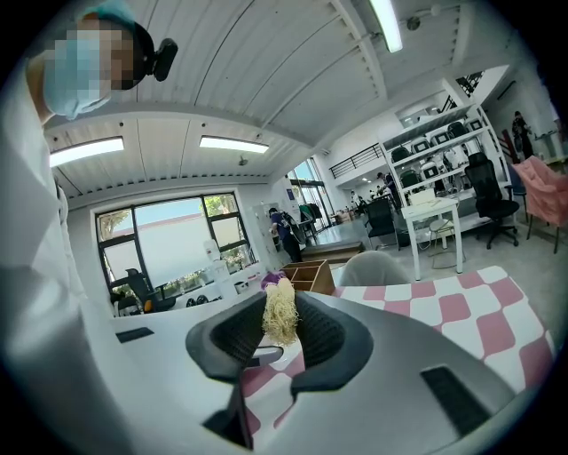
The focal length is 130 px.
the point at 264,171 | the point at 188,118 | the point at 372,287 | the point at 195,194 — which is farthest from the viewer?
the point at 264,171

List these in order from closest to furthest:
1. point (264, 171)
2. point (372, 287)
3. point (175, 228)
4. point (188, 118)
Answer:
point (372, 287), point (188, 118), point (175, 228), point (264, 171)

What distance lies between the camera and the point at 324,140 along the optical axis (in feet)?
8.925

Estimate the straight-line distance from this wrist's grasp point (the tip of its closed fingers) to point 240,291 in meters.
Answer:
3.089

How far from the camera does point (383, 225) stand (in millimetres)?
2201

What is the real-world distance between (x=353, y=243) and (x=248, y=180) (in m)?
3.233

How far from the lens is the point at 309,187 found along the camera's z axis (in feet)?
18.793

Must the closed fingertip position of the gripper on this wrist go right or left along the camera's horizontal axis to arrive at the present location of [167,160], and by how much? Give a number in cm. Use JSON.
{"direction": "left", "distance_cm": 207.7}

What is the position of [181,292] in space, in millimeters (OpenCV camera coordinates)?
(-2227, 1486, 2363)

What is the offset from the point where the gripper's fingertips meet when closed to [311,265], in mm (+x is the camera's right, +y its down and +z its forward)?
(115, 98, 383)

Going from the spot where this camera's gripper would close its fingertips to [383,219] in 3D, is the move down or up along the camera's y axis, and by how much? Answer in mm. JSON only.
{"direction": "up", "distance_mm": 176}

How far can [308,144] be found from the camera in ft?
9.051

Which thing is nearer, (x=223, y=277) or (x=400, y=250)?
(x=400, y=250)

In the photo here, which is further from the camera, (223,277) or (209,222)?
(209,222)

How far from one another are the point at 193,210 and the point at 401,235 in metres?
4.545

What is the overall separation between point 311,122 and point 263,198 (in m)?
2.462

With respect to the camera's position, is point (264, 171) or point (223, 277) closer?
point (223, 277)

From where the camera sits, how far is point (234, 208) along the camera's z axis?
12.197 feet

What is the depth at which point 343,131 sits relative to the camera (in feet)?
7.992

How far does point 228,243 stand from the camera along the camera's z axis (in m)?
3.414

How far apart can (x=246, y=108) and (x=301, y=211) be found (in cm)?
370.6

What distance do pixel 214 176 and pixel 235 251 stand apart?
2.057 m

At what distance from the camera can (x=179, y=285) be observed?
2.384m

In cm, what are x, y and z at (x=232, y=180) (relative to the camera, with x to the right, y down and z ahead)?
(-134.1, -121.0, 341.4)

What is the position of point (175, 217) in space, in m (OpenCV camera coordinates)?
(-2.529, -0.194, 2.670)

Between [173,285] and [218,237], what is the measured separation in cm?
157.0

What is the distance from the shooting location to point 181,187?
100.69 inches
